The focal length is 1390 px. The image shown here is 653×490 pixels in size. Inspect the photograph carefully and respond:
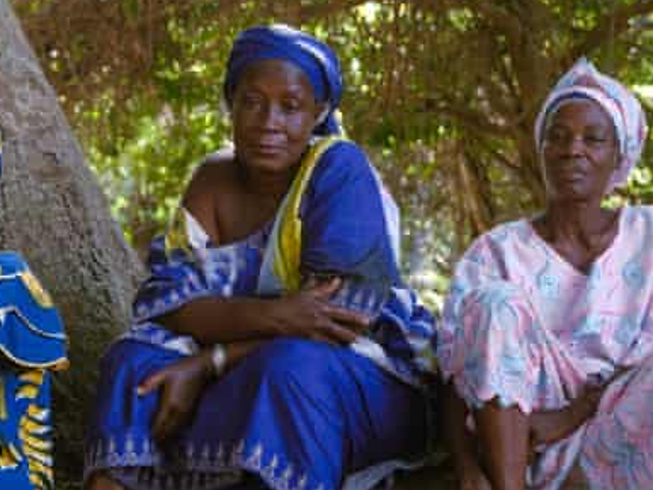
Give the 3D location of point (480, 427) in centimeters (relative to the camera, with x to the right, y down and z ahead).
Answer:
(37, 45, 340)

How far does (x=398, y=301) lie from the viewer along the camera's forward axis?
370cm

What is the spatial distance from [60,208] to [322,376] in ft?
3.82

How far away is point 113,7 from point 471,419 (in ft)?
24.6

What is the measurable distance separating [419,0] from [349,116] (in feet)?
4.24

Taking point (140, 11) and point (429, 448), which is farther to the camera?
point (140, 11)

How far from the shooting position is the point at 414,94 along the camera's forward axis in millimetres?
11505

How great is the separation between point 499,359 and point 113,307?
4.35 ft

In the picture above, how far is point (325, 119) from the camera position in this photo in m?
3.90

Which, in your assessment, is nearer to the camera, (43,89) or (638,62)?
(43,89)

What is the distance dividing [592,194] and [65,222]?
1.53 meters

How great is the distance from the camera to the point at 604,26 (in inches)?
433

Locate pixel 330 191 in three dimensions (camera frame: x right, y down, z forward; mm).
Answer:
(10, -140, 3652)

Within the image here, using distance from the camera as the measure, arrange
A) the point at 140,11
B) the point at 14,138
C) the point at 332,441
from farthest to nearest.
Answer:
the point at 140,11
the point at 14,138
the point at 332,441

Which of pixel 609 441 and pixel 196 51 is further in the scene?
pixel 196 51

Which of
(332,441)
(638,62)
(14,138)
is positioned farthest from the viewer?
(638,62)

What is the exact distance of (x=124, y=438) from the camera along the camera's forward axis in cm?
348

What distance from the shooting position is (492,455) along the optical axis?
337cm

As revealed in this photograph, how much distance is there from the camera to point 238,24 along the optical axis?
1062 centimetres

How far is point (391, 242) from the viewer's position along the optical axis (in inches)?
145

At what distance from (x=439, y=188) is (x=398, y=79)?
11.0 ft

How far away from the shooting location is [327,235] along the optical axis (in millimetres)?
3575

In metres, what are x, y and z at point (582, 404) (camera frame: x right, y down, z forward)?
(0.64, 0.40, 3.54)
